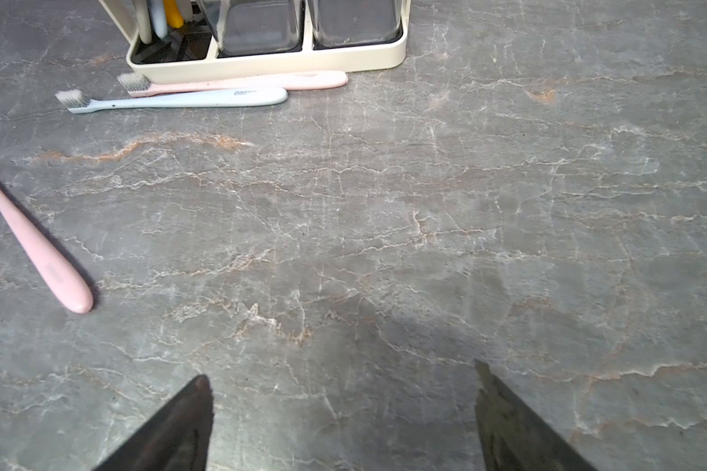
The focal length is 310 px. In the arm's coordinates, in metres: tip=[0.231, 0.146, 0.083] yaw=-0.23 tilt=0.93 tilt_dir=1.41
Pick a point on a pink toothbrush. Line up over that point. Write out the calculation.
Pink toothbrush: at (28, 235)
Spot straight below the gripper: (354, 392)
Offset right in the picture ≈ -0.218 m
Offset up in the picture ≈ 0.084 m
Picture right, in the arm's axes = (cos(yaw), sin(yaw)) = (cos(-0.23), sin(-0.23)) = (0.974, -0.228)
Picture up, in the arm's axes = (-sin(yaw), cos(yaw)) = (0.228, 0.974)
Move = offset right * picture right + offset up * picture up = -0.218 * (0.974, -0.228) + 0.084 * (0.228, 0.974) = (-0.193, 0.132) m
New position = tip + move = (0.231, 0.146) + (-0.193, 0.132) = (0.038, 0.278) m
Distance to move = sqrt((-0.193)^2 + 0.132^2) = 0.234 m
Lined up already (within 0.02 m)? 0.234 >= 0.02, so no
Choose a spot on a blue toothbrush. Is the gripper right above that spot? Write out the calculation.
Blue toothbrush: at (177, 99)
Spot straight below the gripper: (354, 392)
Offset right in the picture ≈ -0.141 m
Offset up in the picture ≈ 0.193 m
Picture right, in the arm's axes = (cos(yaw), sin(yaw)) = (cos(-0.23), sin(-0.23)) = (0.974, -0.228)
Picture up, in the arm's axes = (-sin(yaw), cos(yaw)) = (0.228, 0.974)
Move = offset right * picture right + offset up * picture up = -0.141 * (0.974, -0.228) + 0.193 * (0.228, 0.974) = (-0.093, 0.220) m
New position = tip + move = (0.231, 0.146) + (-0.093, 0.220) = (0.138, 0.366) m
Distance to move = sqrt((-0.093)^2 + 0.220^2) = 0.239 m
Lined up (within 0.02 m)? 0.239 >= 0.02, so no
